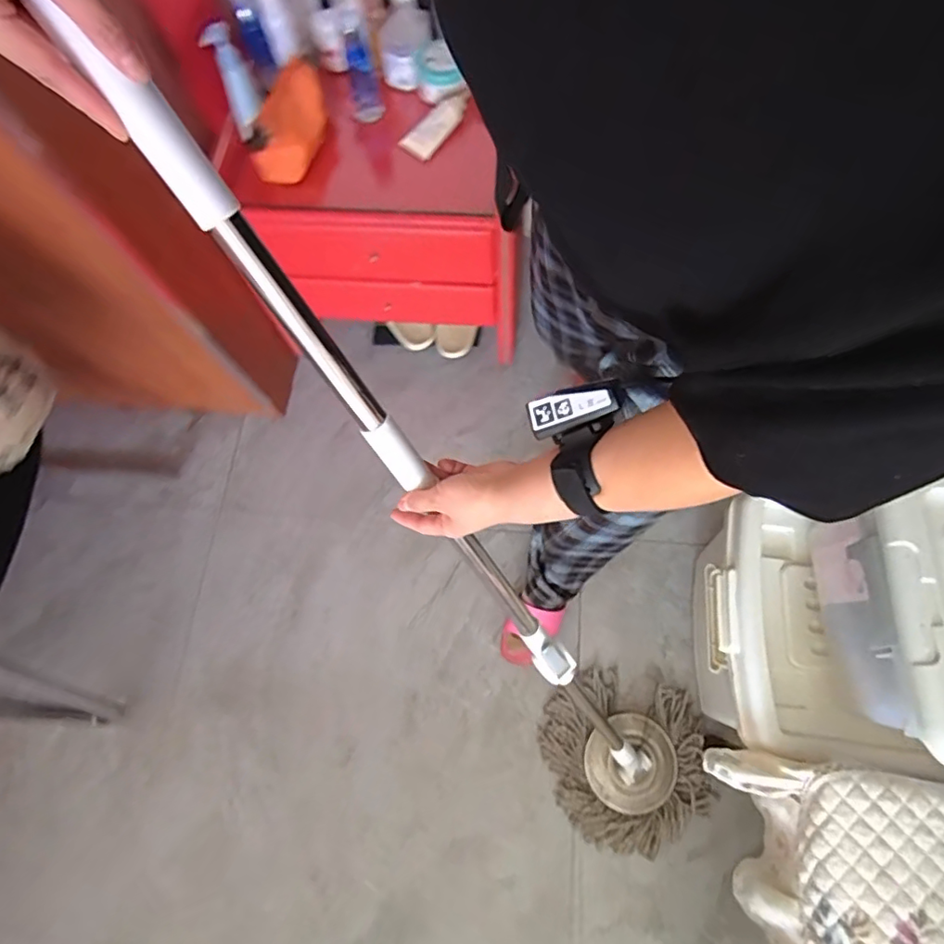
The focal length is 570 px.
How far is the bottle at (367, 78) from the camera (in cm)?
96.0
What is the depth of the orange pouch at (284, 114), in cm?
93.8
